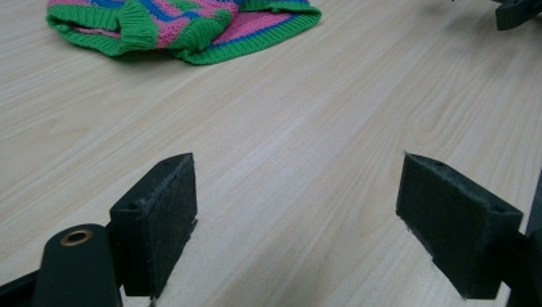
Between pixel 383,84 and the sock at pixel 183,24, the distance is 15.9cm.
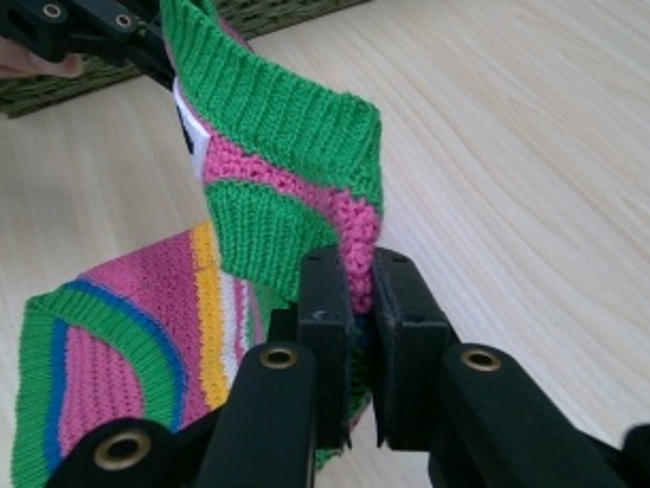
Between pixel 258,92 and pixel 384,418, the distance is 10.0cm.
